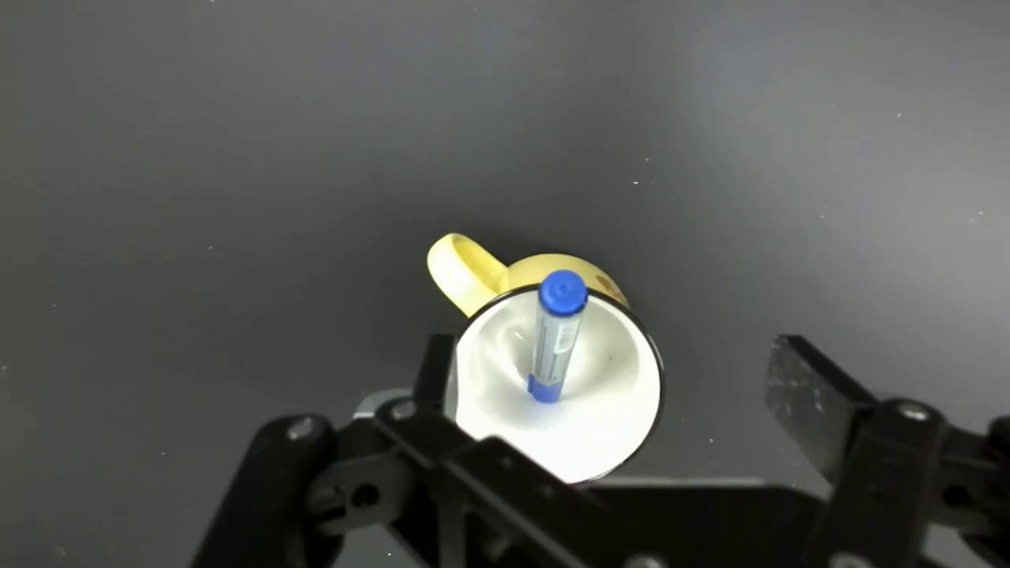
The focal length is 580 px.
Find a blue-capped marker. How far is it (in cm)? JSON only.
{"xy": [562, 294], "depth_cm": 21.2}
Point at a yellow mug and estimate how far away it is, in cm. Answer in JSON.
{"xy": [471, 277], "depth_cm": 25.3}
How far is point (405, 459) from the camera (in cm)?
10.4
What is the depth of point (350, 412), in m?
0.36
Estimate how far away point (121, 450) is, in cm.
37.9
